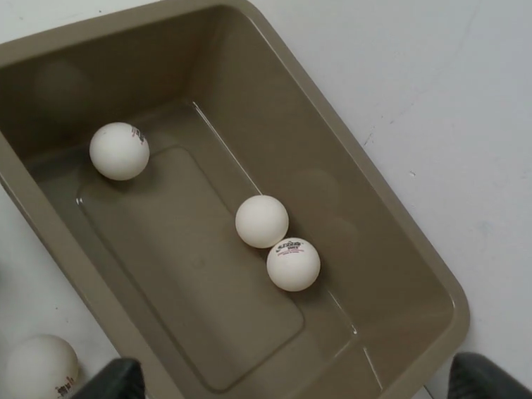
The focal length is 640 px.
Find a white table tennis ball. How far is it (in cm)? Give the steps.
Pixel: (118, 150)
Edge pixels: (89, 151), (149, 151)
Apparent size = 149 - 89 = 60 px
Physical size ≈ 4.0 cm
Distance = focal length × physical size / apparent size = 640 × 4.0 / 60 = 42.7 cm
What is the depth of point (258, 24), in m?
0.46
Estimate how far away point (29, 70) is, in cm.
37.7
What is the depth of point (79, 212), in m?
0.44
